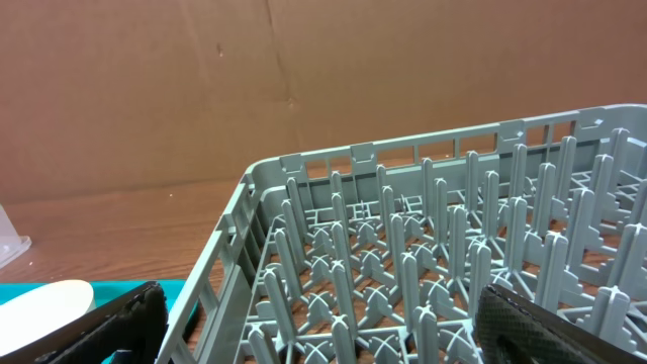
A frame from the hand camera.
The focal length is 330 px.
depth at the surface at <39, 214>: 0.691 metres
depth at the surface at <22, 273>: 0.487 metres
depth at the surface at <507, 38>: 0.516 metres
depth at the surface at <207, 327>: 0.249 metres
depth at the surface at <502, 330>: 0.082 metres
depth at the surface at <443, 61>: 0.538 metres
